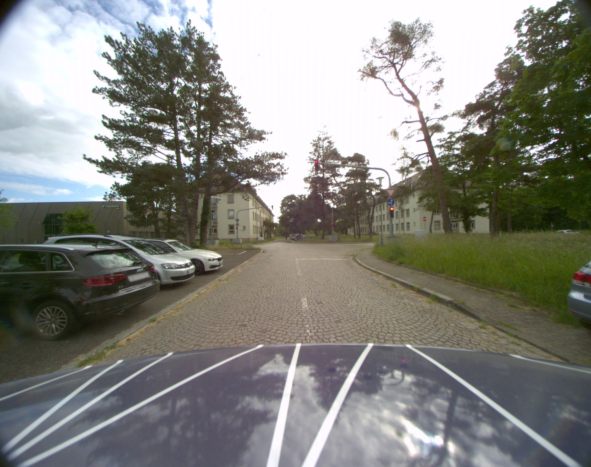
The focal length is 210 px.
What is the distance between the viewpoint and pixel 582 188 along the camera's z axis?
45.4ft

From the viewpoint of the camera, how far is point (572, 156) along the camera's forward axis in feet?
46.0

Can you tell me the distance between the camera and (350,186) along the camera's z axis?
37.6 m

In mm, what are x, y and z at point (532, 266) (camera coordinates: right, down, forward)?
(5510, 754, 4846)

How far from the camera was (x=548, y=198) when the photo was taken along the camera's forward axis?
1538 centimetres

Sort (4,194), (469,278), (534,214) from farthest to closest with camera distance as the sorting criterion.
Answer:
(534,214) → (4,194) → (469,278)

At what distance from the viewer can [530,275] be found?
470cm

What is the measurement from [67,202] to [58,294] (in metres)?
66.6

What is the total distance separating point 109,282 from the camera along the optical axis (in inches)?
139

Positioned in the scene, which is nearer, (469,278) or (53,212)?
(469,278)

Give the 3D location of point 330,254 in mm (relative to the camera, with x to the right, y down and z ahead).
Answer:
(2895, 1706, 17594)

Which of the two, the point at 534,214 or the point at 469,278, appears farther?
the point at 534,214

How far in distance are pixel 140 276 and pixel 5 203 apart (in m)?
42.7

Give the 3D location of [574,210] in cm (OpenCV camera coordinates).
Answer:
(2002, -162, 1494)

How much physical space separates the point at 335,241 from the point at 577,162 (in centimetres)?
2720

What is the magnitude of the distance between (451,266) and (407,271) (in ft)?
6.10

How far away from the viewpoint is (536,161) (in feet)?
51.3

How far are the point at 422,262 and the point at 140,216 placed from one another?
1908 inches

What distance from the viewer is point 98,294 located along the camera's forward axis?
11.1 ft

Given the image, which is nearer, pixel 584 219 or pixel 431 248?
pixel 431 248

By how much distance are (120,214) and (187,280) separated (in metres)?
56.2

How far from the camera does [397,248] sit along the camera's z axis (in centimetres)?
1078

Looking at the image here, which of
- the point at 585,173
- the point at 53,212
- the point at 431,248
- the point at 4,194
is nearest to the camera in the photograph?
the point at 431,248
